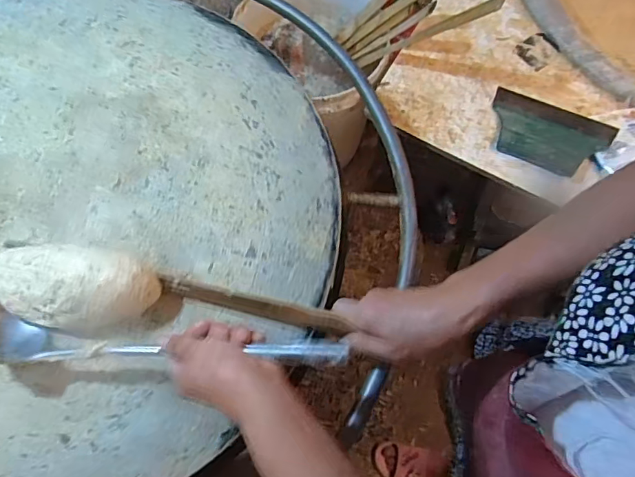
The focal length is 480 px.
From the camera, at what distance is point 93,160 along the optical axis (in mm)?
558

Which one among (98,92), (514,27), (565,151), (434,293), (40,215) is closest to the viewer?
(434,293)

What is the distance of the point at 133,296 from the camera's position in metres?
0.471

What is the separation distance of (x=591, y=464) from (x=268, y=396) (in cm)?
21.3

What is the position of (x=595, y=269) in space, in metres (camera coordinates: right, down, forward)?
(0.183, 0.020, 0.321)

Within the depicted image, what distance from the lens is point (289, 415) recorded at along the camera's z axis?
0.360 meters

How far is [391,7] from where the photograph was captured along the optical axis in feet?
2.714

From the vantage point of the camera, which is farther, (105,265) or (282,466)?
(105,265)

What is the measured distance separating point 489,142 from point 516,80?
0.456 ft

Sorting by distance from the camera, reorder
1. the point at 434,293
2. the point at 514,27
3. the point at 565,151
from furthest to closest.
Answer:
the point at 514,27 > the point at 565,151 > the point at 434,293

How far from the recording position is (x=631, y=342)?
0.900ft

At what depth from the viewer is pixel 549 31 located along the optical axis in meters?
0.854

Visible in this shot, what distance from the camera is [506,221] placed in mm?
1358

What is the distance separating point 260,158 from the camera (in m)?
0.568

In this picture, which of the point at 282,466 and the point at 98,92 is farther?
the point at 98,92

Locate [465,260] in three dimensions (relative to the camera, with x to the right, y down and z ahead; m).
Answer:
(0.436, 0.065, 1.426)

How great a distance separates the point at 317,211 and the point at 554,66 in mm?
569

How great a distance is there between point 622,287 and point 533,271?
0.124m

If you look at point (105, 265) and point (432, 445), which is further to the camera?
point (432, 445)

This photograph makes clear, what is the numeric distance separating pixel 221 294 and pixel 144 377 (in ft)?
0.363

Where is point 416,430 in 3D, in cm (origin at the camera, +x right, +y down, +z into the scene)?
(25.1, 48.7, 124.0)

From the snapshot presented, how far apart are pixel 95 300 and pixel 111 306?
16 mm

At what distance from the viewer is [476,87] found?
82.1 centimetres
